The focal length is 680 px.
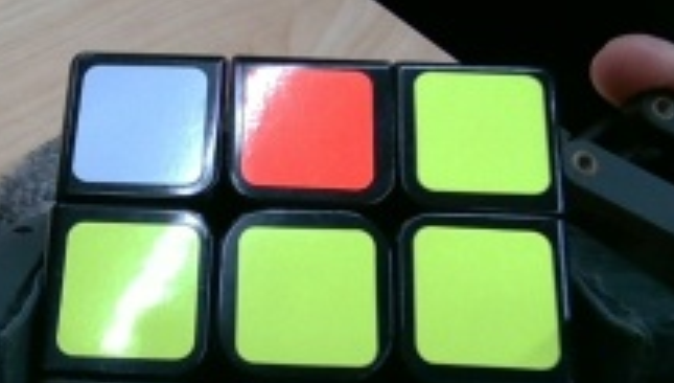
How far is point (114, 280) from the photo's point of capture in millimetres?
77

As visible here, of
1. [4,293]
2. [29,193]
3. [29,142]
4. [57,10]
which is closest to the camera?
[4,293]

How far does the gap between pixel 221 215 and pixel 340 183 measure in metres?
0.015

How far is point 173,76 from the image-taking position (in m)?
0.086

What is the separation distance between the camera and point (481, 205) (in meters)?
0.085

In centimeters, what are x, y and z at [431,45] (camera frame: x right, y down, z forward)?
(6.3, -10.1, 50.4)

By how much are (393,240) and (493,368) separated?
18mm

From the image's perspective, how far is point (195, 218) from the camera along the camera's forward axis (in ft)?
0.265

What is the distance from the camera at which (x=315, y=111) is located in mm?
87

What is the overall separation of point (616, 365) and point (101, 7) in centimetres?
33.4

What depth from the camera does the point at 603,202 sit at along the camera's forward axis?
0.136m

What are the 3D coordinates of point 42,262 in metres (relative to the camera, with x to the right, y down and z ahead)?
(-0.038, 0.009, 0.082)

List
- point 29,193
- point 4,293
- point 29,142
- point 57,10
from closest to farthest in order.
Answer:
point 4,293 → point 29,193 → point 29,142 → point 57,10

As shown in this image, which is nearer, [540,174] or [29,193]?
[540,174]

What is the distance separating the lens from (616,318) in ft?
0.252

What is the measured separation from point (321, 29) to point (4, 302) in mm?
391

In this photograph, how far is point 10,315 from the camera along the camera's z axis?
6.9cm

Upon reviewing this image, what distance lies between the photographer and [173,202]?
8.1 cm

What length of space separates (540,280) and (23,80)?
266 mm

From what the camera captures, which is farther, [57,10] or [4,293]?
[57,10]

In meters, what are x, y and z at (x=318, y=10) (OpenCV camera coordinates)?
(-0.014, -0.117, 0.459)

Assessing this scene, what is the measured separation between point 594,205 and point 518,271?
60mm
